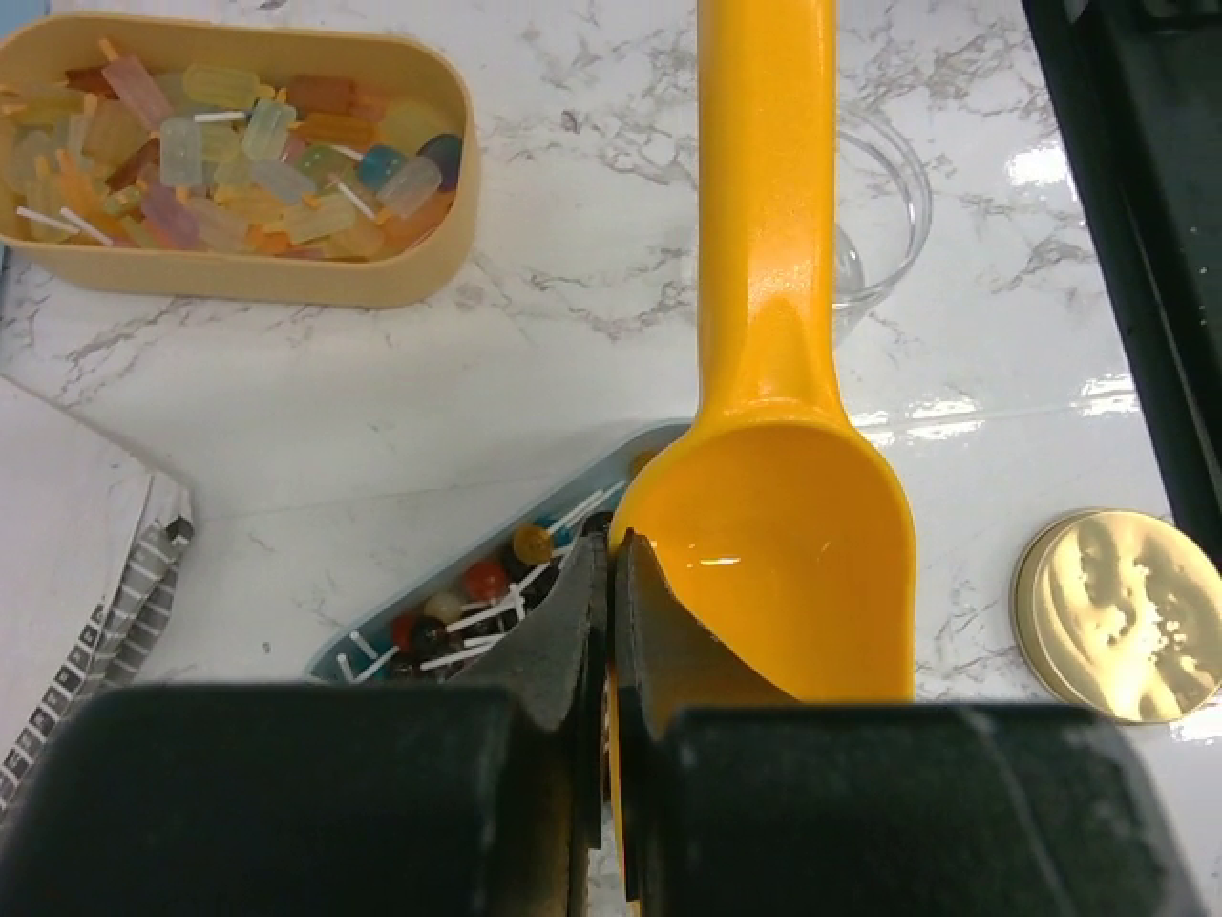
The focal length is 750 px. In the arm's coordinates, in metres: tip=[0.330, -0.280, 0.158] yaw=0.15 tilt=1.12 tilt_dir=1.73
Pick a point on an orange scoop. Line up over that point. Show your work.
Orange scoop: pixel (774, 516)
Where the gripper would land: (623, 597)
Gap right in the image: about 0.034 m
Gap up in the image: about 0.008 m
Image right, in the arm's axes = (cos(yaw), sin(yaw)) = (cos(0.15), sin(0.15)) = (0.989, 0.149)
Image up, in the arm's axes = (-sin(yaw), cos(yaw)) = (-0.149, 0.989)
Move = gap right * image right + gap up * image up = 0.034 * (0.989, 0.149) + 0.008 * (-0.149, 0.989) = (0.032, 0.013) m
Target = tip + move = (0.330, -0.280) + (0.032, 0.013) = (0.362, -0.267) m
Length of the move = sqrt(0.032^2 + 0.013^2) = 0.035 m
Lined up before the move (within 0.02 m)? 0.035 >= 0.02, so no
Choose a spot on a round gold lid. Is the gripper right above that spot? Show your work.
Round gold lid: pixel (1117, 597)
Where the gripper would land: (623, 597)
Gap right in the image: about 0.194 m
Gap up in the image: about -0.001 m
Image right, in the arm's axes = (cos(yaw), sin(yaw)) = (cos(0.15), sin(0.15)) = (0.989, 0.149)
Image up, in the arm's axes = (-sin(yaw), cos(yaw)) = (-0.149, 0.989)
Move = gap right * image right + gap up * image up = 0.194 * (0.989, 0.149) + (-0.001) * (-0.149, 0.989) = (0.192, 0.028) m
Target = tip + move = (0.330, -0.280) + (0.192, 0.028) = (0.522, -0.252) m
Length of the move = sqrt(0.192^2 + 0.028^2) = 0.194 m
Lined up (within 0.02 m)? 0.194 >= 0.02, so no
